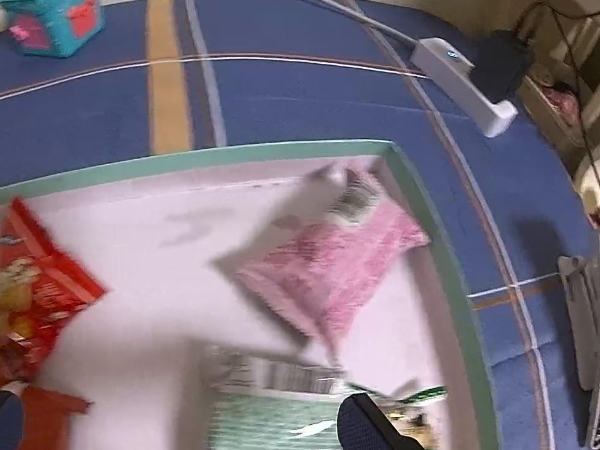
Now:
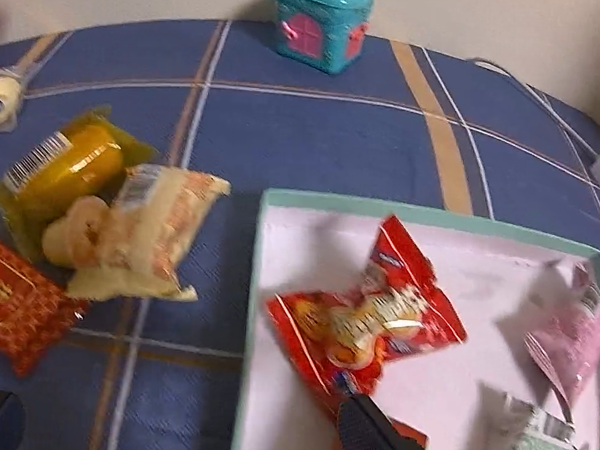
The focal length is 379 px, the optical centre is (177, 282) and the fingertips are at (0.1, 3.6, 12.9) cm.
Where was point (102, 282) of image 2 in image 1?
out of view
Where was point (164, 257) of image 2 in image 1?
out of view
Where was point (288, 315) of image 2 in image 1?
out of view
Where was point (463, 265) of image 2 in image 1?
[171, 210]
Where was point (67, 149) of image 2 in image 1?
out of view
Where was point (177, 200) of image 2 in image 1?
out of view
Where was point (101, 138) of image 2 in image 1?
out of view
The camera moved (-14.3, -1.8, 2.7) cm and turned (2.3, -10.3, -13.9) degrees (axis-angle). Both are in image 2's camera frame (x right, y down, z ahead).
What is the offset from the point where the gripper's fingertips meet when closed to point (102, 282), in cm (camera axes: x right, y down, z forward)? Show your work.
Match in image 1: out of view, so can't triangulate
Depth by eye ≈ 18.7 cm
Right of the camera = (x - centre x) · depth / focal length = (102 - 177) · 18.7 / 379 = -3.7 cm
Down from the camera = (y - centre y) · depth / focal length = (282 - 282) · 18.7 / 379 = 0.0 cm
From the fingertips = (right, down, depth) - fingertips = (-3.7, 0.0, 18.7) - (0.1, 3.6, 12.9) = (-3.8, -3.6, 5.8) cm
Between the fingers? no
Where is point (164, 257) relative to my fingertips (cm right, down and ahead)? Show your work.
Match in image 1: out of view, so can't triangulate
Depth by eye ≈ 18.3 cm
Right of the camera = (x - centre x) · depth / focal length = (164 - 177) · 18.3 / 379 = -0.6 cm
Down from the camera = (y - centre y) · depth / focal length = (257 - 282) · 18.3 / 379 = -1.2 cm
From the fingertips = (right, down, depth) - fingertips = (-0.6, -1.2, 18.3) - (0.1, 3.6, 12.9) = (-0.7, -4.8, 5.4) cm
Between the fingers? no
